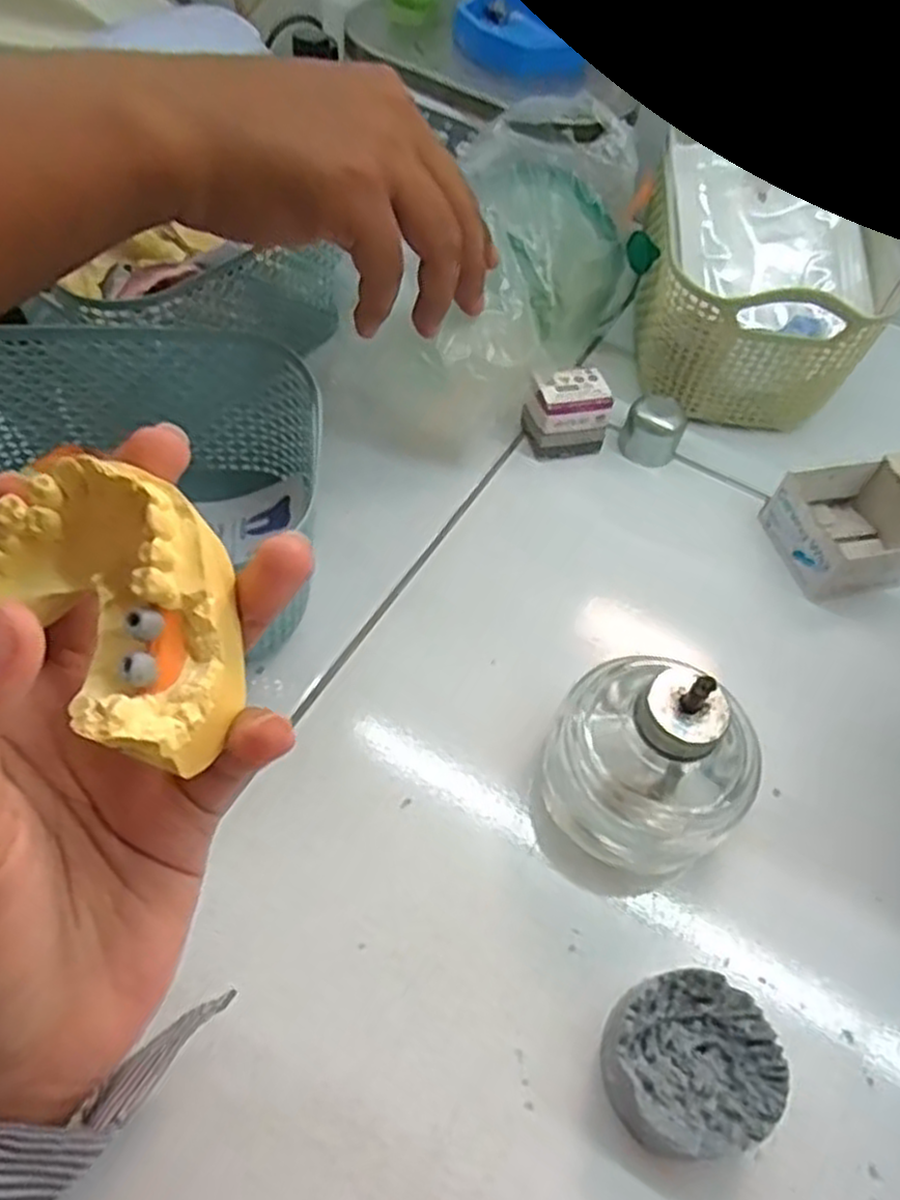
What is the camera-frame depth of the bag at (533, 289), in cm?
39.2
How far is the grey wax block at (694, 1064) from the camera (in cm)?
25.6
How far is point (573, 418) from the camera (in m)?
0.394
